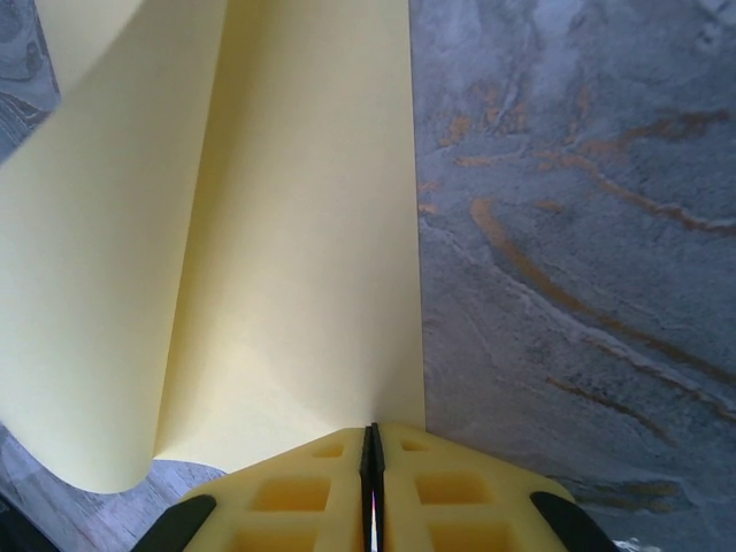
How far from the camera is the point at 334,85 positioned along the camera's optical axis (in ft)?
0.234

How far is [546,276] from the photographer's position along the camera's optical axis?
64 millimetres

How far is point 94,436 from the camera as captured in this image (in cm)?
12.0

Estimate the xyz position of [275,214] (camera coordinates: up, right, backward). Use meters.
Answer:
(0.012, -0.018, -0.087)

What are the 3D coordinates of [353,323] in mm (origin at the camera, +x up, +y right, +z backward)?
(-9, -3, -86)

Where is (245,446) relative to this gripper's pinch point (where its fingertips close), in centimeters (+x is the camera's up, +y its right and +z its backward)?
(-1.2, -3.5, -3.0)

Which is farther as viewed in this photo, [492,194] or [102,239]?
[102,239]

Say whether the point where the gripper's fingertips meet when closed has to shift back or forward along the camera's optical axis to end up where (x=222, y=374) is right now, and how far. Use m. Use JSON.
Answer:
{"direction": "forward", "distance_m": 0.021}

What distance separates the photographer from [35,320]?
0.324 ft

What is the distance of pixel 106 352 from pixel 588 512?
106mm

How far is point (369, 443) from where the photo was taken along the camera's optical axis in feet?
0.270

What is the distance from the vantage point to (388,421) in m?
0.091

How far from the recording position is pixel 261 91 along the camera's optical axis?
79 millimetres

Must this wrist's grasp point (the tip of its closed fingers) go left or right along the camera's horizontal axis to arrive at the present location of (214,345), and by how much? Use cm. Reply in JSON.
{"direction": "left", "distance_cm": 3.9}

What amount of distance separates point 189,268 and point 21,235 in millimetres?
32

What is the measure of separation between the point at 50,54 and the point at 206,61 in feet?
0.196

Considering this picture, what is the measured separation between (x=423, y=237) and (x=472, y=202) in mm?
10

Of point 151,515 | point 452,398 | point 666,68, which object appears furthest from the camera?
point 151,515

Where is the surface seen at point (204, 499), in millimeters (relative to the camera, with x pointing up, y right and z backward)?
(-32, -23, -63)

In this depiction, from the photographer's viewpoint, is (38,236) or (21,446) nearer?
(38,236)

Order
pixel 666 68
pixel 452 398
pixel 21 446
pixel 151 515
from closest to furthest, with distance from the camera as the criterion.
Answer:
1. pixel 666 68
2. pixel 452 398
3. pixel 151 515
4. pixel 21 446

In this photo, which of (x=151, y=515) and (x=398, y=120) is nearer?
(x=398, y=120)

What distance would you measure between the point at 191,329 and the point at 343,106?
2.77 inches

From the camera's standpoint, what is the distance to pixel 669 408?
0.061 meters

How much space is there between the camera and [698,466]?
61 millimetres

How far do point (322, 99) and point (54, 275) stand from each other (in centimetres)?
6.9

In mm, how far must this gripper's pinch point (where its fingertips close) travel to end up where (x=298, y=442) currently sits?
25
